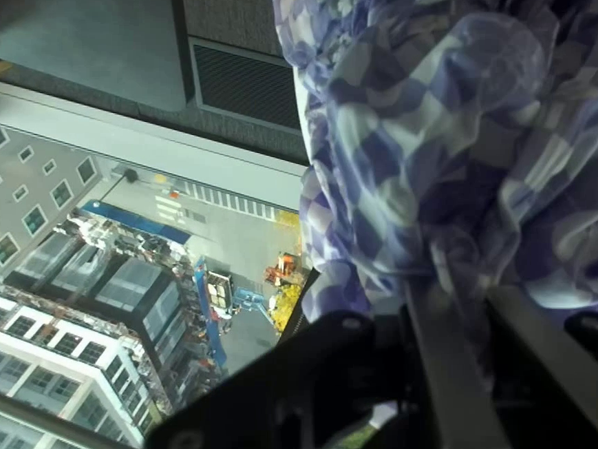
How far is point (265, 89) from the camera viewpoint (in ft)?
4.88

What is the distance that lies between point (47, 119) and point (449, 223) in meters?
2.08

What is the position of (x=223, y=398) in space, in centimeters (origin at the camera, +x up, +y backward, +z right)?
(-3.1, -9.3, -1.3)

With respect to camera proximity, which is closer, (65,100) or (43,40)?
(43,40)

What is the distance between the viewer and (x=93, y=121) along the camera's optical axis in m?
1.85

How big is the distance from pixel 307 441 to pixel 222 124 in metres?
1.62

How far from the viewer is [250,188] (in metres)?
1.81

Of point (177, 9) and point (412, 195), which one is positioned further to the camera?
point (177, 9)

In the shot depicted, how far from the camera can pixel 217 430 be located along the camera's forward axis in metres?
0.09

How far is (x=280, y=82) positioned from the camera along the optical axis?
1453 millimetres

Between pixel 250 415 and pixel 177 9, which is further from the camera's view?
pixel 177 9

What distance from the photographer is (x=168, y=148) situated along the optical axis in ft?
5.95

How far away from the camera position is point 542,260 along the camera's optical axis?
13.4 cm

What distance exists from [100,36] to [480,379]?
408 millimetres

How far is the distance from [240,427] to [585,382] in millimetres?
62

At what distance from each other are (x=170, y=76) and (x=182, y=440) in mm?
371

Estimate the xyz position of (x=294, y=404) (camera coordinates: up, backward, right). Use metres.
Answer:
(-0.033, -0.094, -0.001)

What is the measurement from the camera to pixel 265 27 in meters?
1.40

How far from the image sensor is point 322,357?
0.10 metres

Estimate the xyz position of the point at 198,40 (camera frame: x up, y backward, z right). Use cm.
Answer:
(53.0, -147.9, -28.6)

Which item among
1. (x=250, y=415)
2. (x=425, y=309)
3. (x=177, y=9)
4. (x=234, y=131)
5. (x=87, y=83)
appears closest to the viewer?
(x=250, y=415)

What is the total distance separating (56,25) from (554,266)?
422 millimetres

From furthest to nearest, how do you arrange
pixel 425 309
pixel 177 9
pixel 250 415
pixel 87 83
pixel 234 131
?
pixel 234 131, pixel 87 83, pixel 177 9, pixel 425 309, pixel 250 415
